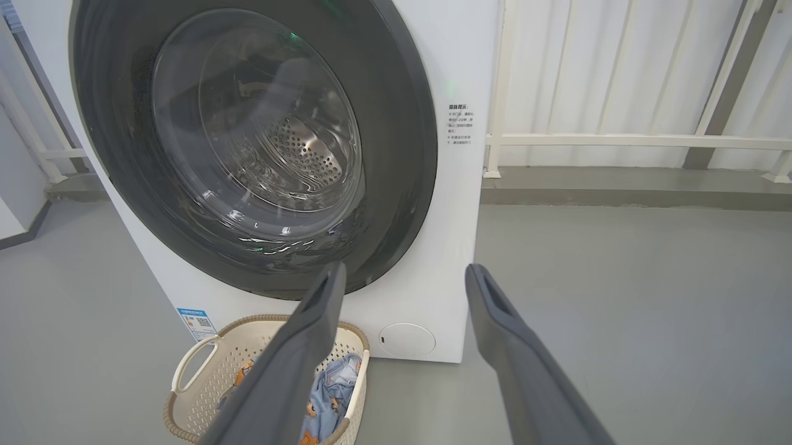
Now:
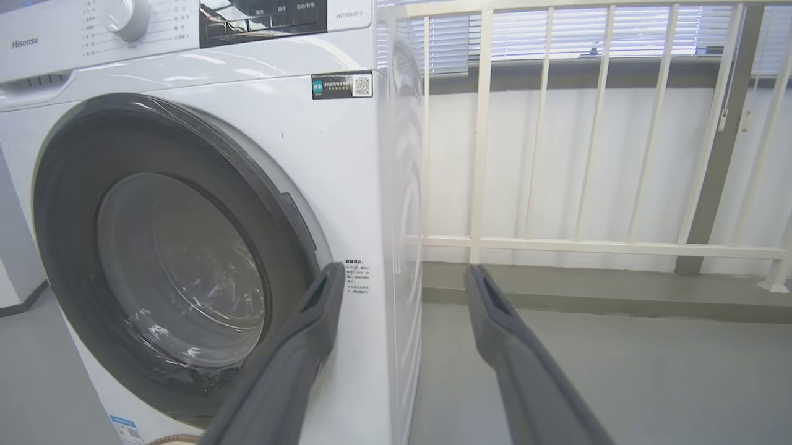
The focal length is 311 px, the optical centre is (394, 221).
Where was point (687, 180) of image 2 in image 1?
[713, 68]
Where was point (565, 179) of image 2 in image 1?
[593, 69]
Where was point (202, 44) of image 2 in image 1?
out of view
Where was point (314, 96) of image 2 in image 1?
out of view
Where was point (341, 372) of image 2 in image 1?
[430, 231]
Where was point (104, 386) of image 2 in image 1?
[170, 277]
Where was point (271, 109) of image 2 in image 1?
out of view
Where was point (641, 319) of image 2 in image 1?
[653, 207]
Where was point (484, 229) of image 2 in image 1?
[504, 126]
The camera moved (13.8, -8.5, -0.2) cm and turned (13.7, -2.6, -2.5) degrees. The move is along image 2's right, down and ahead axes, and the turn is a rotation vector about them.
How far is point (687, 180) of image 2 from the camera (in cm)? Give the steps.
Same point in image 1: (713, 68)
Lens distortion: too large to triangulate
Depth ≈ 103.1 cm
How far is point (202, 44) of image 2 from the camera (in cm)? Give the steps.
Same point in image 1: out of view, so can't triangulate
Depth ≈ 32.9 cm
